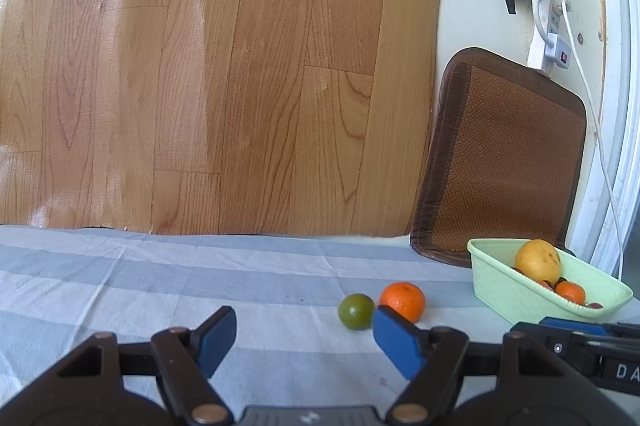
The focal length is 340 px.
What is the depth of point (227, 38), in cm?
34.9
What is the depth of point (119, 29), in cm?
31.5
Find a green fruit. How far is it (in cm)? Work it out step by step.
Pixel: (355, 311)
Edges: (351, 328), (359, 293)
Span in pixels = √((359 − 351)² + (328 − 293)²) = 36 px
Real span ≈ 2.7 cm
Depth = focal length × real span / span in pixels = 340 × 2.7 / 36 = 25.5 cm
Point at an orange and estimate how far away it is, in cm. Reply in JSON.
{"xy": [403, 297], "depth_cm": 25.9}
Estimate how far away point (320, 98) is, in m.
0.397
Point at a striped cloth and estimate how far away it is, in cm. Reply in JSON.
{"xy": [113, 271], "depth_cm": 27.8}
